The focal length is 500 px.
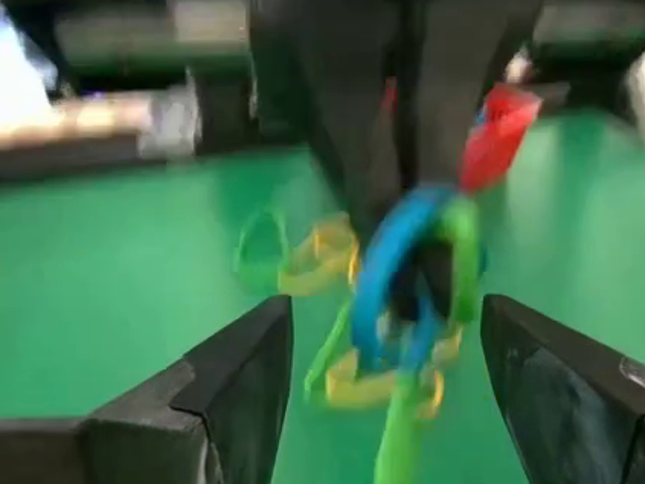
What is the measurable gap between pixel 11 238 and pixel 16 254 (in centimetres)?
2.4

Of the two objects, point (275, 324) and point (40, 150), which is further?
point (40, 150)

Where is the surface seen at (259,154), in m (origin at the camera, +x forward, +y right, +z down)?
(0.456, -0.057, -0.080)

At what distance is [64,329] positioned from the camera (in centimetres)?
30.1

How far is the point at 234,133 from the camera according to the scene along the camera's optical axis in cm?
45.6

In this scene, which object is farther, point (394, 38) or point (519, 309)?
point (394, 38)

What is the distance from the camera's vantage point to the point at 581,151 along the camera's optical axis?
0.418 metres

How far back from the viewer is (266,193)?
40.2 cm

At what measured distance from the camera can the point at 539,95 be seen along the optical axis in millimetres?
477

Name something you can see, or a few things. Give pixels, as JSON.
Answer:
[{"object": "held bands", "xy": [375, 278]}]

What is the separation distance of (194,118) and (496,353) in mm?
425

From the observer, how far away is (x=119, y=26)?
0.430ft

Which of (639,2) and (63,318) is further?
(63,318)

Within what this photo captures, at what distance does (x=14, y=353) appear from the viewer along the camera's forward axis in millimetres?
288

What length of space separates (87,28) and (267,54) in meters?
0.051

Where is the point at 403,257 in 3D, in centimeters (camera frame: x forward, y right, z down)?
(11.5, 1.9, 0.4)

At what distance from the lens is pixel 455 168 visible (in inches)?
4.61

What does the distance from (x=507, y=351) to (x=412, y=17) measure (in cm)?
7.9
